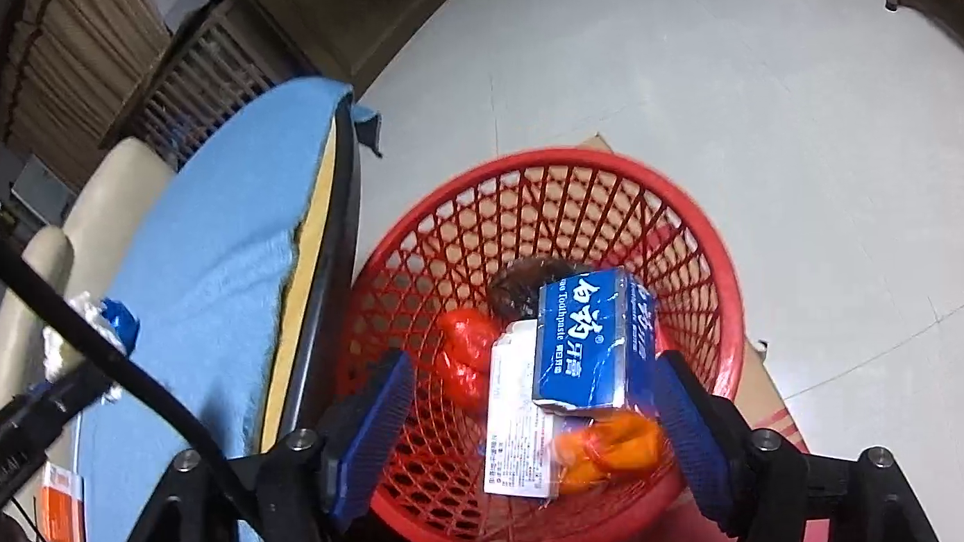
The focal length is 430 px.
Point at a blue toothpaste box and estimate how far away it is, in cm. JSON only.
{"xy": [591, 339], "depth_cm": 24.4}
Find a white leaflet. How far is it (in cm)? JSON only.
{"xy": [514, 416], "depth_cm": 25.7}
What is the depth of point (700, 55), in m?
1.10
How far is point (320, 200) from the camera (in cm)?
27.3
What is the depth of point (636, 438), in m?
0.21
